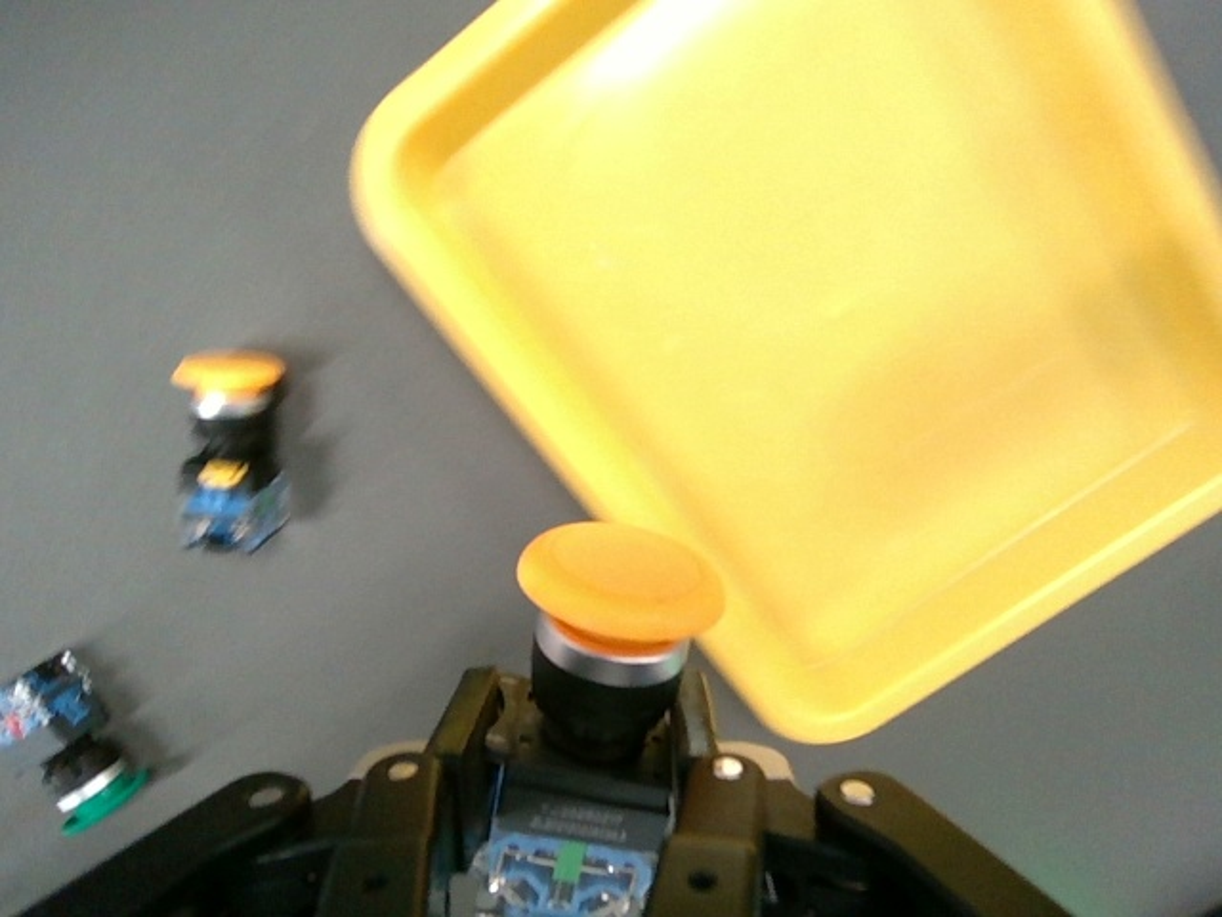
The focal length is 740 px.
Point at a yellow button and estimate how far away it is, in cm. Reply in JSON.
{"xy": [621, 583], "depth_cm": 13.9}
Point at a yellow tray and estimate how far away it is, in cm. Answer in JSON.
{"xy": [837, 287], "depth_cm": 31.5}
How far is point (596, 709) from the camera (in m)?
0.14
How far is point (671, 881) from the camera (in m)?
0.09
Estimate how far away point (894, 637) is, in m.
0.35
